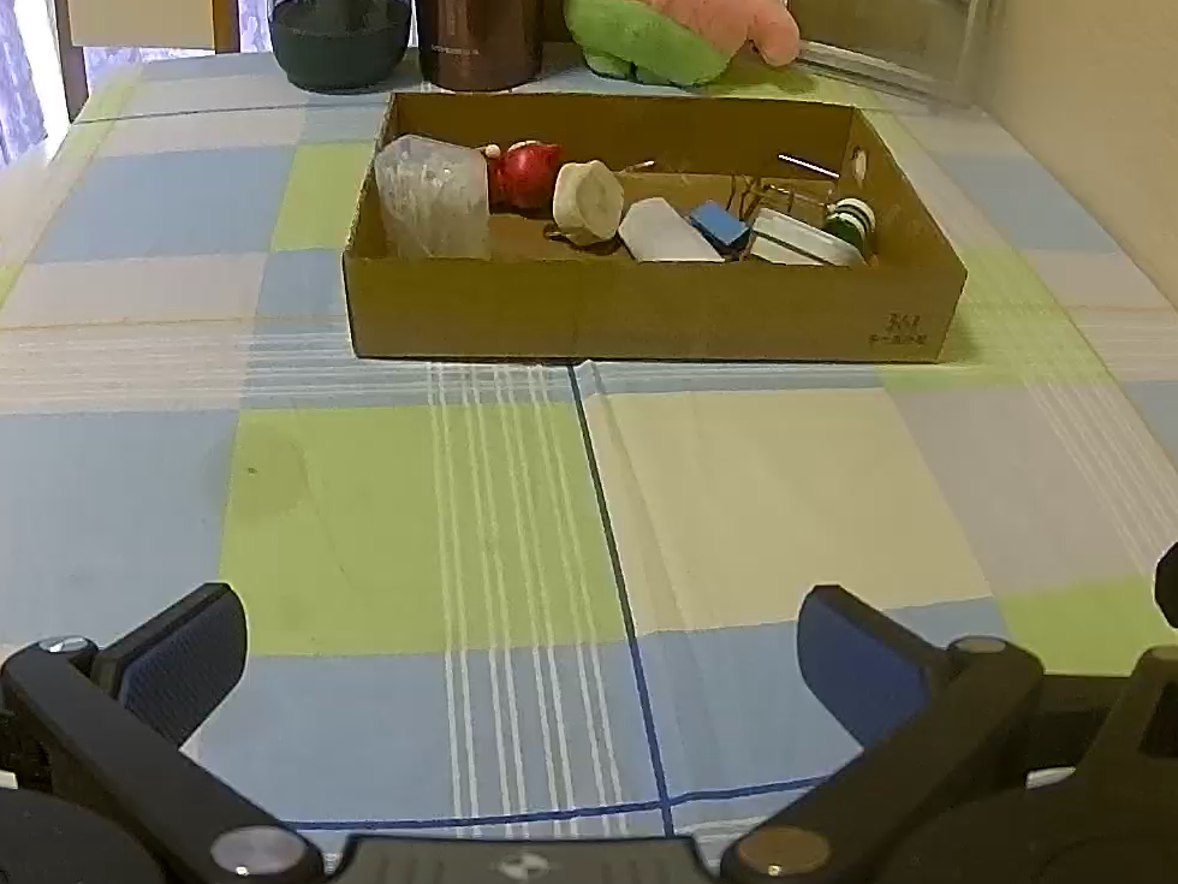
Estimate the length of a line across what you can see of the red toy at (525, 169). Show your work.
Physical size ≈ 4.8 cm
Edge pixels: (525, 141), (525, 215)
Size in pixels = 215 - 141 = 74 px
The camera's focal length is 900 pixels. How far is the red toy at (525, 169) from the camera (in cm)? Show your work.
Depth = focal length · physical size / size in pixels = 900 · 4.8 / 74 = 58.4 cm
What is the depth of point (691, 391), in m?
0.465
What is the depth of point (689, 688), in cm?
33.6
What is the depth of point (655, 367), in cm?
47.8
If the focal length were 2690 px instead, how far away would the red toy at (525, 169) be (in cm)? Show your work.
Depth = focal length · physical size / size in pixels = 2690 · 4.8 / 74 = 174.5 cm
